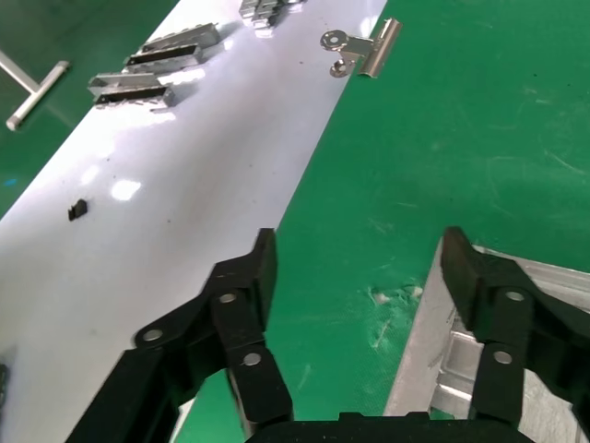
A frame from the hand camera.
I'd like the distance from the camera to point (426,391). Use a full sentence.
From the lens, point (426,391) is about 210mm away.
closest to cam between point (373,365) and point (115,235)? Use a full sentence.
Of point (373,365) and point (115,235), the shallower in depth is point (373,365).
Find the real distance, not the image one, between point (373,365) and point (538,186). Use a full sentence.
A straight line from point (373,365) to point (538,186) would be 156mm long.
please estimate depth for point (359,64)
Use a full sentence.
The distance between the lens and point (359,64) is 348mm.
At what distance from the camera does point (538,186) appear? Use a full sentence.
The camera is separated from point (538,186) by 246mm.
